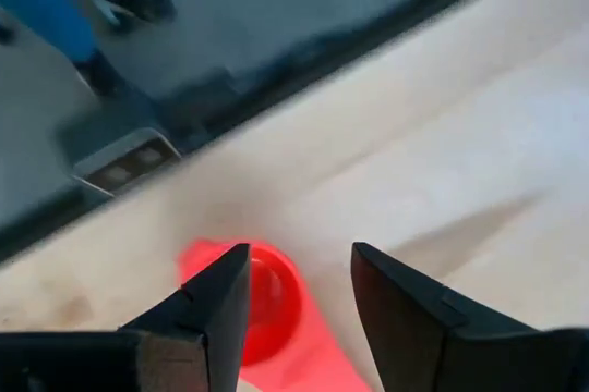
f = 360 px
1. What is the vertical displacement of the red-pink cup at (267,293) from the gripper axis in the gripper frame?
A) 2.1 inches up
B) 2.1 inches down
B)
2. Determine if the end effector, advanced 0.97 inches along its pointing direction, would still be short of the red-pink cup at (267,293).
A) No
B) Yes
B)
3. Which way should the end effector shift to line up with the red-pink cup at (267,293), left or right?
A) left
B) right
A)
